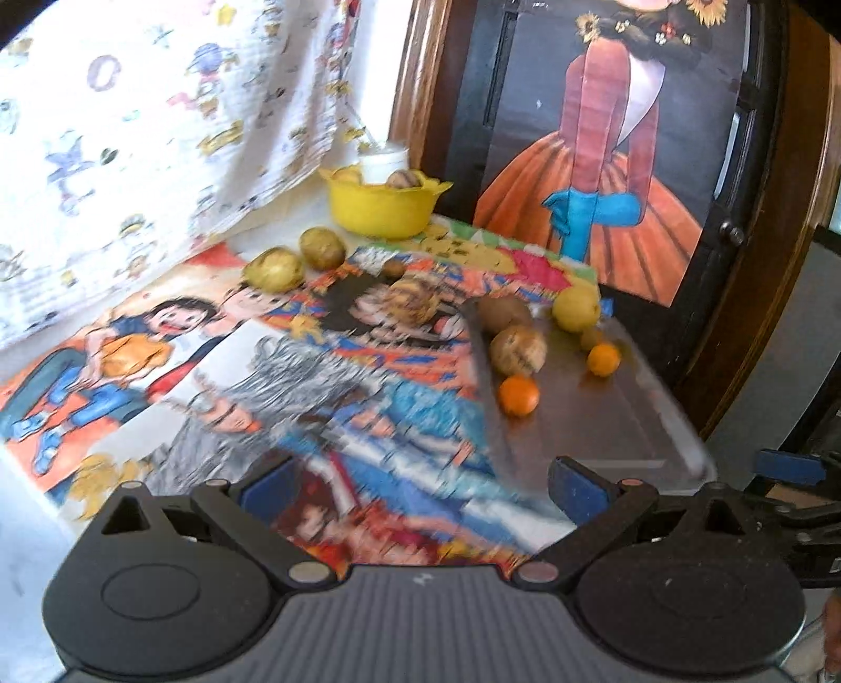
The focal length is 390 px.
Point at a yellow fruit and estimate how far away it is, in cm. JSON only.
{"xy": [576, 309], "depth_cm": 41.2}
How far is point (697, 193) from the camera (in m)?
0.73
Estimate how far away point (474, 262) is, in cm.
59.5
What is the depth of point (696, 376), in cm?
90.2
